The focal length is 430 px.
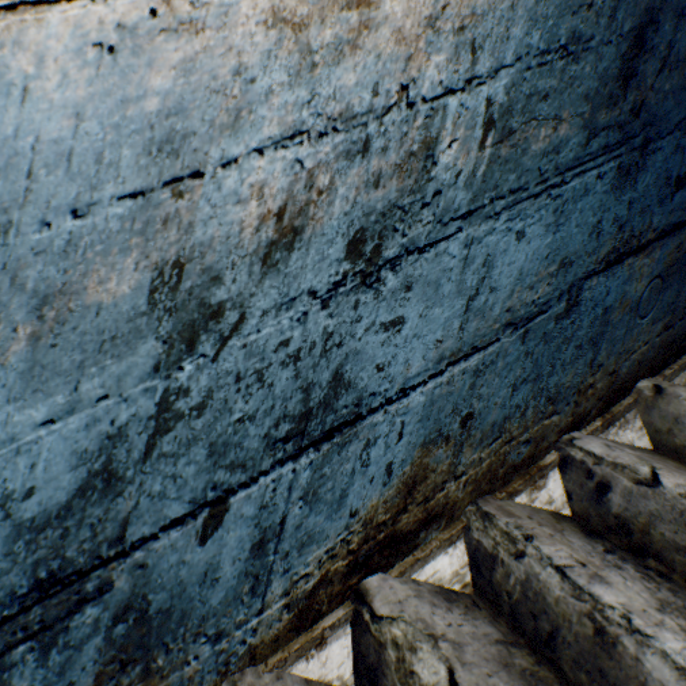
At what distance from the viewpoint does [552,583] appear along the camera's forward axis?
2.79 ft

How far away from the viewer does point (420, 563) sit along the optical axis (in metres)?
1.01

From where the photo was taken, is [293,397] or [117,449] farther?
[293,397]

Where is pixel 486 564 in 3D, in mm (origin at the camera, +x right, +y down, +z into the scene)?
(300, 464, 981)

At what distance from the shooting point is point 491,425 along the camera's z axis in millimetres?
1048

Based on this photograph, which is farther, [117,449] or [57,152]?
[117,449]

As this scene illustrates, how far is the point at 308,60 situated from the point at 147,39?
0.84ft

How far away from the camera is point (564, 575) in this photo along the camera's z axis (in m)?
0.85

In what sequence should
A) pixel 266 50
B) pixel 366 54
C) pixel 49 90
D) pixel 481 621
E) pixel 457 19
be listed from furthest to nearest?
pixel 481 621 → pixel 457 19 → pixel 366 54 → pixel 266 50 → pixel 49 90

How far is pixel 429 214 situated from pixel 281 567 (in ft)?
2.46

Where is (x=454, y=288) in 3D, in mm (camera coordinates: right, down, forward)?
(235, -120, 927)

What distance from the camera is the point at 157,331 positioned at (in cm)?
69

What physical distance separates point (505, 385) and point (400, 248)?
43 cm

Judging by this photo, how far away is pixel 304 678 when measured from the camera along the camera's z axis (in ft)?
2.94

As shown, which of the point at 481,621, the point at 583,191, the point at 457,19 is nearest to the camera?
the point at 457,19

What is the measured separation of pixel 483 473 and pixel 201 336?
0.73 meters

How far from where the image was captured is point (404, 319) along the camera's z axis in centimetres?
89

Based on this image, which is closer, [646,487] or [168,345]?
[168,345]

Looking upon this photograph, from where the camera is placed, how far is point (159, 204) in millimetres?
649

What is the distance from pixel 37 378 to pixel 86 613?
0.40m

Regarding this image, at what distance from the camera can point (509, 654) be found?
2.78 ft

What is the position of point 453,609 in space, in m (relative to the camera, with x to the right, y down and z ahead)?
(0.22, 0.53, 0.93)

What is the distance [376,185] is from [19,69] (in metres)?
0.57
